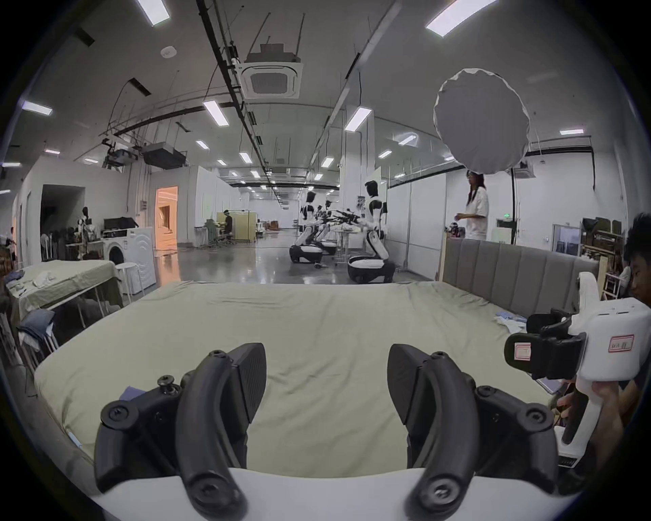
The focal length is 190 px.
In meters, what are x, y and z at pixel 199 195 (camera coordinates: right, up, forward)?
(-4.766, 2.499, 6.011)

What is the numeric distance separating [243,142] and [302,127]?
254.5cm

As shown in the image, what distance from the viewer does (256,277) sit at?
319.7 cm

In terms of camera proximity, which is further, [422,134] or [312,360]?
[422,134]

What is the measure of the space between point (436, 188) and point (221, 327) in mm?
3352

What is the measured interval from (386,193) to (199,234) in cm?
646.8

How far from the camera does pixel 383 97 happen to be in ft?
14.934

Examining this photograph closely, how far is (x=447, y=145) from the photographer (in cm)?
119.9

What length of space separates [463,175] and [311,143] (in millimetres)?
6988

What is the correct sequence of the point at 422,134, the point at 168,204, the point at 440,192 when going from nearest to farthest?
the point at 440,192, the point at 168,204, the point at 422,134

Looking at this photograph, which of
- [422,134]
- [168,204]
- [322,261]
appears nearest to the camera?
[322,261]

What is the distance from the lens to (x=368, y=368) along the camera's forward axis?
44.8cm

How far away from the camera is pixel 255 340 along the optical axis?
21.69 inches

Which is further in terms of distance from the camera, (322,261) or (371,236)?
(322,261)

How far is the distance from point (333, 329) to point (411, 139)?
29.937 ft

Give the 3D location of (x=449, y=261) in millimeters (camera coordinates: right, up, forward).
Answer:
(919, 2, 1241)

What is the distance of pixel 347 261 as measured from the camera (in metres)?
4.421

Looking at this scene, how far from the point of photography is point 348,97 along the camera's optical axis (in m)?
4.852

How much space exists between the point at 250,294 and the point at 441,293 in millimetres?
1109

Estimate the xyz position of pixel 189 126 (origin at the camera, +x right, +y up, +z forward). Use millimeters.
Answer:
(-5719, 5669, 5346)

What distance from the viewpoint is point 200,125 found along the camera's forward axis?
5.544m

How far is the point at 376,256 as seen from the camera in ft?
9.856

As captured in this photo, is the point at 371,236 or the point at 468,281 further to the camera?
the point at 371,236
